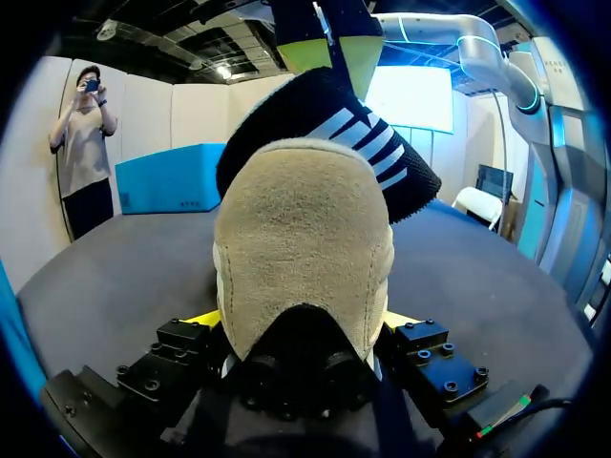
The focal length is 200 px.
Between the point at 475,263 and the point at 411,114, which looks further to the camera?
the point at 411,114

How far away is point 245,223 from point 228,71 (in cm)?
421.1

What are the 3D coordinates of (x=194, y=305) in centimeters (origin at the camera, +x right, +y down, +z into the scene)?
(-9.4, 6.2, 14.7)

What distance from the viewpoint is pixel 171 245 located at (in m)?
0.244

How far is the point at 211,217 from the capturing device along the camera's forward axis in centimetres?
35.4

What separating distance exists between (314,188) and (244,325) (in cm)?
5.7

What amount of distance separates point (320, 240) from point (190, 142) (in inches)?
108.49

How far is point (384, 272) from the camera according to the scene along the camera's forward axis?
0.245ft

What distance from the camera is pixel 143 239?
0.256m

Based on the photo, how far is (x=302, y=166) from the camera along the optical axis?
62mm

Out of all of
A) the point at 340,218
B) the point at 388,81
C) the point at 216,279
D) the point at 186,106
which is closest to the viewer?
the point at 340,218

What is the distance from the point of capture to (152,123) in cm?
159.7

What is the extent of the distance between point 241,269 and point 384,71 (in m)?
2.198

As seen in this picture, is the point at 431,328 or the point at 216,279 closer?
the point at 431,328

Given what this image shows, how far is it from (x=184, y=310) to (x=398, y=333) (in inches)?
6.20

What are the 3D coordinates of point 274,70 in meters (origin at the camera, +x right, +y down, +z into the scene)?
(-0.526, -2.926, 2.713)

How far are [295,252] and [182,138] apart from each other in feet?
8.990

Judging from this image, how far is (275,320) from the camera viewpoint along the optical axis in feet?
0.224

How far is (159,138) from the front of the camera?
177.2 centimetres

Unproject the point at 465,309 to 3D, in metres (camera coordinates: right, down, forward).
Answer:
(0.152, 0.072, 0.135)

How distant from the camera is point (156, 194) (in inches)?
14.20

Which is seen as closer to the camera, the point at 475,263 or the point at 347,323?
the point at 347,323

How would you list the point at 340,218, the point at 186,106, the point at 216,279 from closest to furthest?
the point at 340,218
the point at 216,279
the point at 186,106
